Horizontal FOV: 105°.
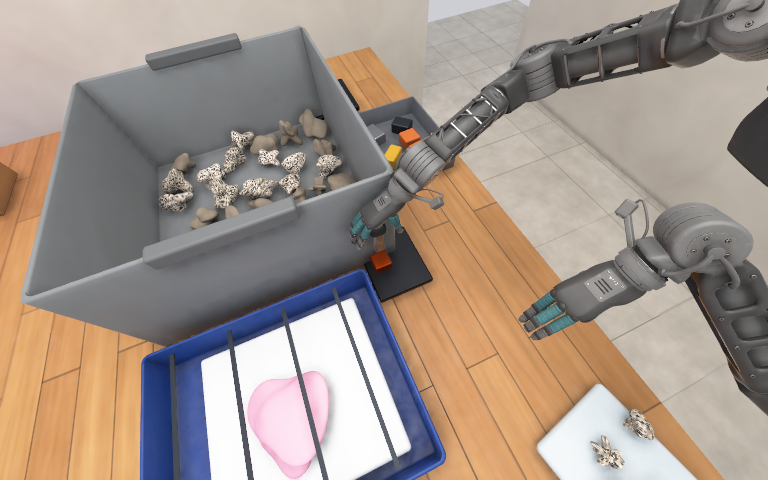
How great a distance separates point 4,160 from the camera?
133.3 cm

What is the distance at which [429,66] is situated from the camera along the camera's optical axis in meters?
2.89

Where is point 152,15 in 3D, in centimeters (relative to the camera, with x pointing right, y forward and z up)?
(-110.8, 140.8, 107.5)

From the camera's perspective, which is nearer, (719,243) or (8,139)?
(719,243)

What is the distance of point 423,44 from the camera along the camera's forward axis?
2056 mm

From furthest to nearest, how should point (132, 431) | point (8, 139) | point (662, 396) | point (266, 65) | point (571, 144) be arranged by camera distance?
point (571, 144), point (8, 139), point (662, 396), point (266, 65), point (132, 431)

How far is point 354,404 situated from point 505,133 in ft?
7.54

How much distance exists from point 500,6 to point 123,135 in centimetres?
410.8

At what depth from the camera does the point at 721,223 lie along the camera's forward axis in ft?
1.09

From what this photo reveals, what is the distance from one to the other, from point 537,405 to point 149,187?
146.0 cm

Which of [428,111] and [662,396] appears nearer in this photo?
[662,396]

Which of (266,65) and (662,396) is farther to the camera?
(662,396)

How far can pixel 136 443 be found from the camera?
2.430 ft

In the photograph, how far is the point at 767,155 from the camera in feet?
1.42

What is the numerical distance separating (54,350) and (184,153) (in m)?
0.76

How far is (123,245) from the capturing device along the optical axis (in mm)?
852

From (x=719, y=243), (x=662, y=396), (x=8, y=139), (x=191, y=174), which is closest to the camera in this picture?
(x=719, y=243)

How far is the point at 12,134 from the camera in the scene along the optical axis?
1548 millimetres

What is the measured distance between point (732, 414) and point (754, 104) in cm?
143.2

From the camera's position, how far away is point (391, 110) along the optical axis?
4.245 feet

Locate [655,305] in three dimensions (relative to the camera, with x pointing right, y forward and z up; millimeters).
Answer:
(1462, 1585, -353)

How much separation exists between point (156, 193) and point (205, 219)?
1.027 ft

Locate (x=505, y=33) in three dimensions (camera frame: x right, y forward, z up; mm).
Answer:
(1301, 3150, 2210)
